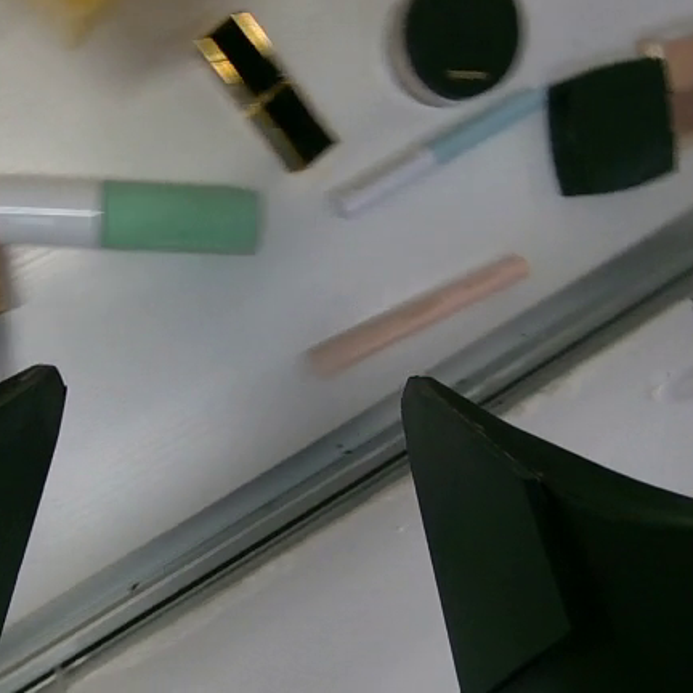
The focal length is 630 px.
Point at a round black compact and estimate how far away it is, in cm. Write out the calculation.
Position in the image: (461, 28)
Endpoints: (390, 66), (519, 2)
Apparent size = √((519 − 390)² + (66 − 2)²) = 144 px
Real size ≈ 6.7 cm
Distance from the camera = focal length × real size ÷ apparent size = 630 × 6.7 ÷ 144 = 29.3 cm
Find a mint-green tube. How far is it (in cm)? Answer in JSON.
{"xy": [151, 218], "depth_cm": 27.2}
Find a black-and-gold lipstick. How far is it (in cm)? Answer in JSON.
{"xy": [265, 90], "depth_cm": 28.2}
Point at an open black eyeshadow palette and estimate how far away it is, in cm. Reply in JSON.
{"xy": [611, 125], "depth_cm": 33.0}
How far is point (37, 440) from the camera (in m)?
0.137
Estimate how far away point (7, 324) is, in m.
0.288
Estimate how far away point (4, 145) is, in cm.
27.8
